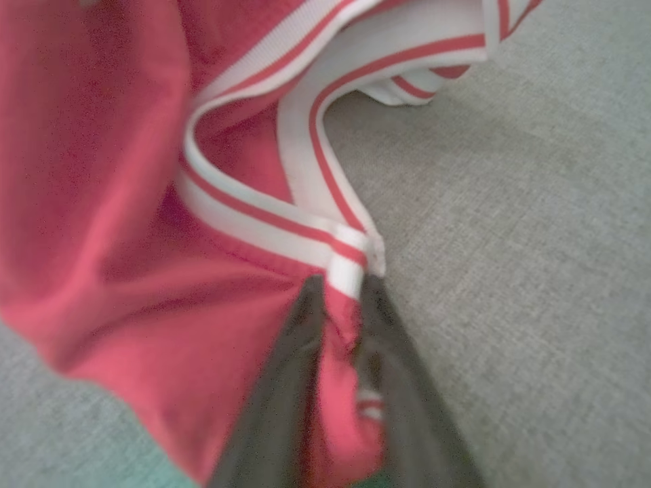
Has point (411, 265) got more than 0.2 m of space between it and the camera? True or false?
false
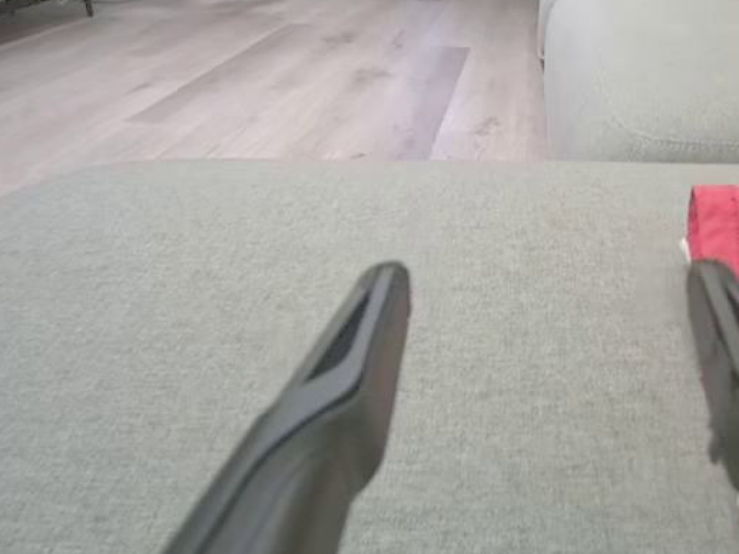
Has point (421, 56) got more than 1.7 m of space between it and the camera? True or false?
true
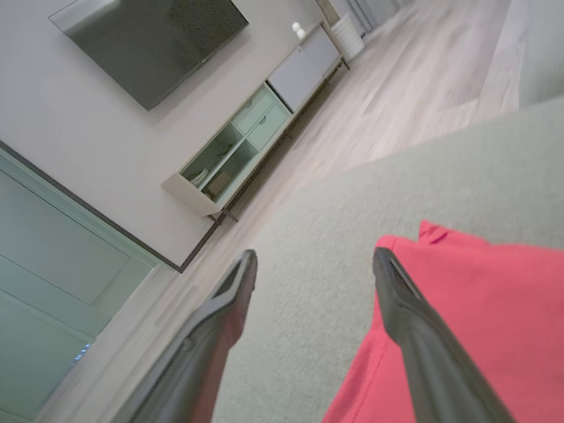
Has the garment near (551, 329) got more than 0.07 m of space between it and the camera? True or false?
true
